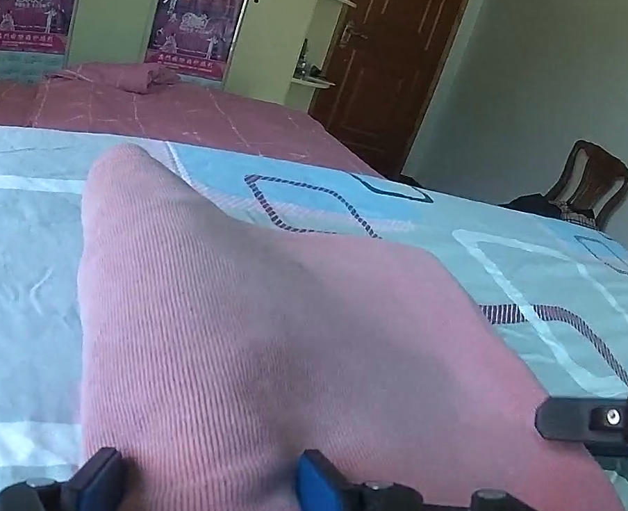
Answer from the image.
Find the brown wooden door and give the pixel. column 392, row 22
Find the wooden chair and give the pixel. column 590, row 182
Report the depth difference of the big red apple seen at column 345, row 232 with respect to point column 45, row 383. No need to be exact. Can't see any big red apple.
